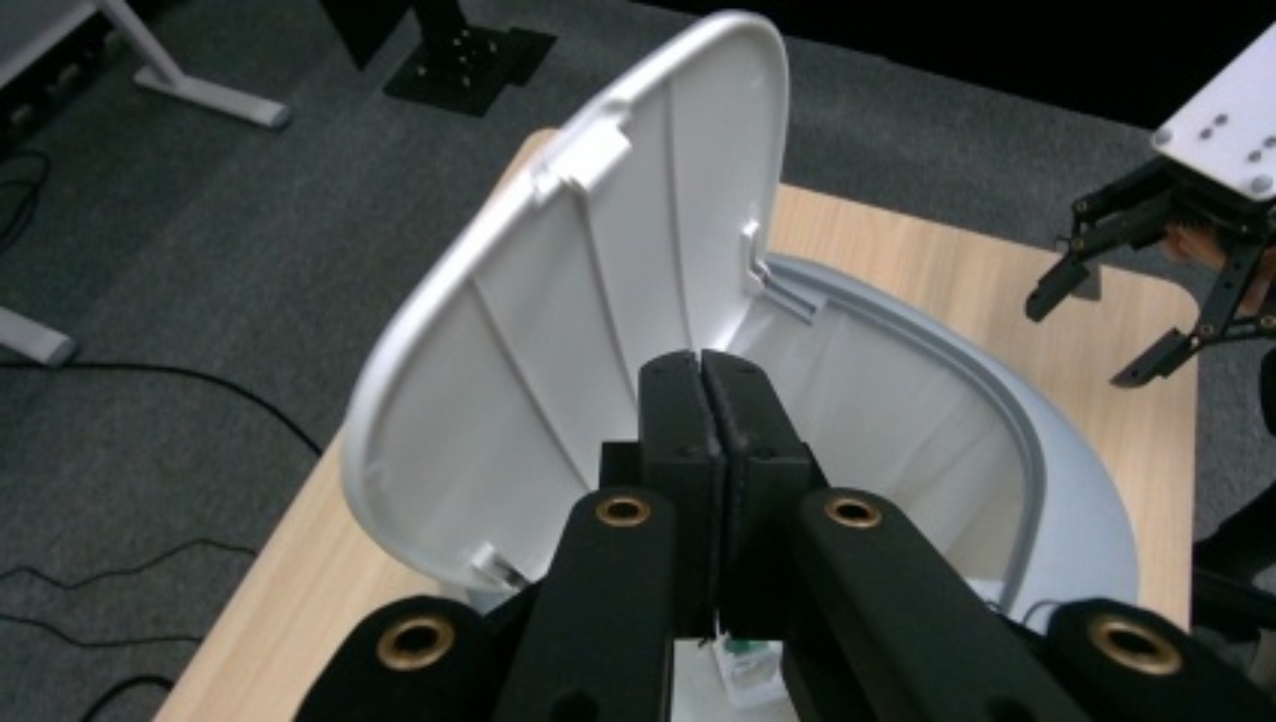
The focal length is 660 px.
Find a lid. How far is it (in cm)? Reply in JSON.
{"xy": [597, 278], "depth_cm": 17.2}
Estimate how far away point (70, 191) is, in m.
1.668
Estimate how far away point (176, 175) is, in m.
1.660
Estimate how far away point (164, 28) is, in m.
1.964
